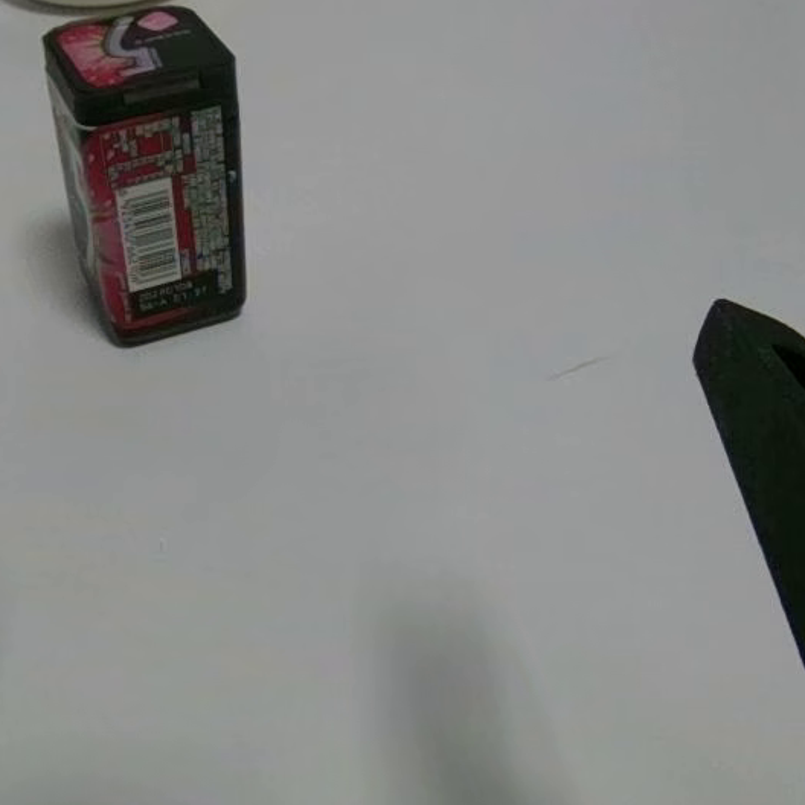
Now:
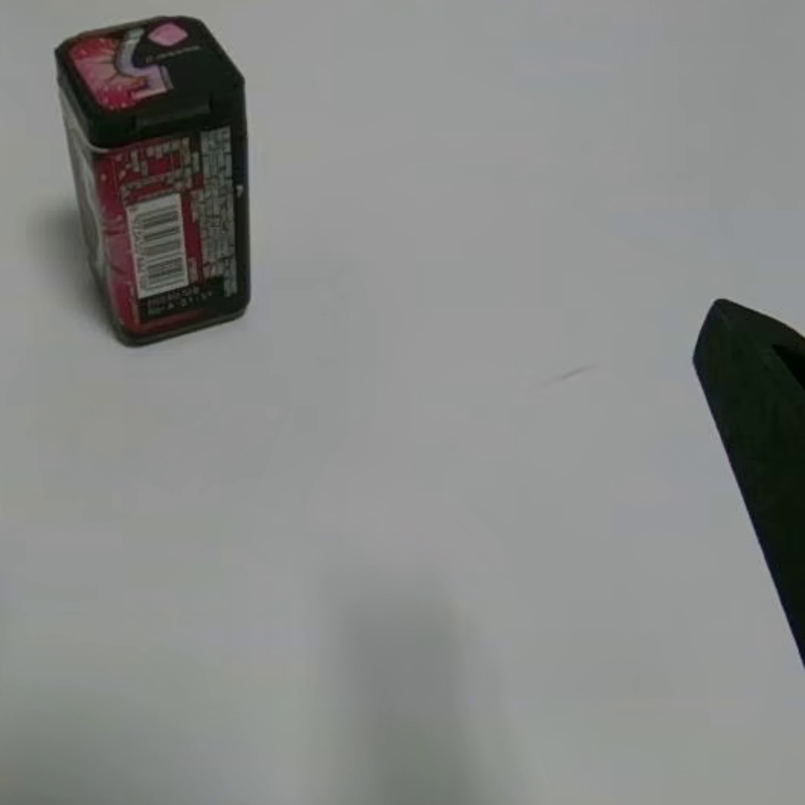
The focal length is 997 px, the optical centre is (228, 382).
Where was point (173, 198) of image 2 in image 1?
[163, 183]
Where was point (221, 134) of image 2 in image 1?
[212, 114]
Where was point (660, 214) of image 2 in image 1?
[670, 218]
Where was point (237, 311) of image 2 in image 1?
[233, 310]
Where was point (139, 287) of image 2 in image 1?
[130, 279]
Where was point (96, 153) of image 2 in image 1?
[84, 132]
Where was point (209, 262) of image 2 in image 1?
[203, 255]
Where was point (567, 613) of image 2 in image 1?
[594, 607]
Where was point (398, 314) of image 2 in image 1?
[402, 316]
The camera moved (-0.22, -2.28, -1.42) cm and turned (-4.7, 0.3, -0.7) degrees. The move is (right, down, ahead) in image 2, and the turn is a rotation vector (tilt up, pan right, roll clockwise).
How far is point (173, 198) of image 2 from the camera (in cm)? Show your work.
Same point in image 1: (163, 183)
Lens distortion: small
With the camera's turn undone = (163, 183) rotated by (4.7, -0.3, 0.7) degrees = (159, 95)
Disparity in y = 95 - 198 = -103 px
Pixels from centre = 95 - 382 = -287 px
Depth = (focal length * move down - pixels from centre * move ahead) / disparity = (997 * (-2.28) - (-287) * (-1.42)) / (-103) = (-2273.16 - 407.54) / (-103) = -2680.7 / (-103) = 26.0 cm
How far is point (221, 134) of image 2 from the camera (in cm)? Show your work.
Same point in image 1: (212, 114)
Lens distortion: small
With the camera's turn undone = (212, 114) rotated by (4.7, -0.3, 0.7) degrees = (210, 24)
Disparity in y = 24 - 134 = -110 px
Pixels from centre = 24 - 382 = -358 px
Depth = (focal length * move down - pixels from centre * move ahead) / disparity = (997 * (-2.28) - (-358) * (-1.42)) / (-110) = (-2273.16 - 508.36) / (-110) = -2781.52 / (-110) = 25.3 cm
